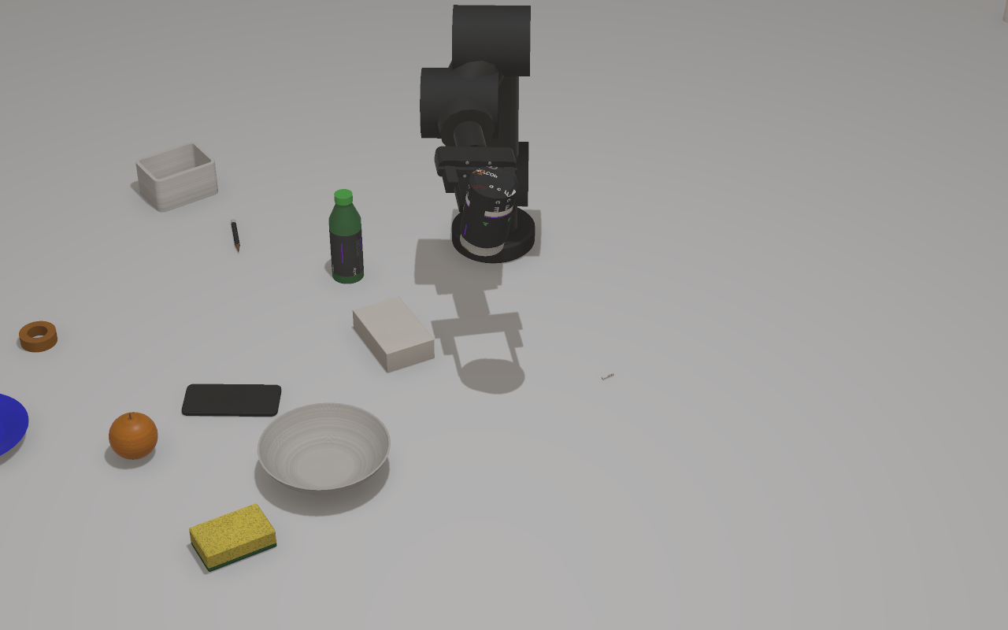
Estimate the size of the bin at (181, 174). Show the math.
Real size ≈ 14.0 cm
Opposite edges: (139, 189), (214, 164)
Apparent size = sqrt((214 - 139)^2 + (189 - 164)^2) = 79 px
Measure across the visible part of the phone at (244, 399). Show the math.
Real size ≈ 14.5 cm
Opposite edges: (183, 399), (279, 400)
Apparent size = sqrt((279 - 183)^2 + (400 - 399)^2) = 96 px
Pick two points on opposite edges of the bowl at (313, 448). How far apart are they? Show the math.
Real size ≈ 19.0 cm
Opposite edges: (257, 448), (389, 448)
Apparent size = 389 - 257 = 132 px
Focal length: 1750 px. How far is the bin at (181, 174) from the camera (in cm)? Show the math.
Depth = focal length * real size / apparent size = 1750 * 14.0 / 79 = 310.1 cm
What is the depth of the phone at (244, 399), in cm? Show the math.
Depth = focal length * real size / apparent size = 1750 * 14.5 / 96 = 264.3 cm
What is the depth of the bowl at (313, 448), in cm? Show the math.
Depth = focal length * real size / apparent size = 1750 * 19.0 / 132 = 251.9 cm
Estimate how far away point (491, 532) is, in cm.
245.4
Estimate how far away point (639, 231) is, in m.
3.062
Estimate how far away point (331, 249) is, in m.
2.905
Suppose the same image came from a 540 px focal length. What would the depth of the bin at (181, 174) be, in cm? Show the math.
Depth = focal length * real size / apparent size = 540 * 14.0 / 79 = 95.7 cm
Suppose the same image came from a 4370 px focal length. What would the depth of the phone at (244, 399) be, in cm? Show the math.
Depth = focal length * real size / apparent size = 4370 * 14.5 / 96 = 660.1 cm
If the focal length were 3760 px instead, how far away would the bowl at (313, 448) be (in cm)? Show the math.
Depth = focal length * real size / apparent size = 3760 * 19.0 / 132 = 541.2 cm
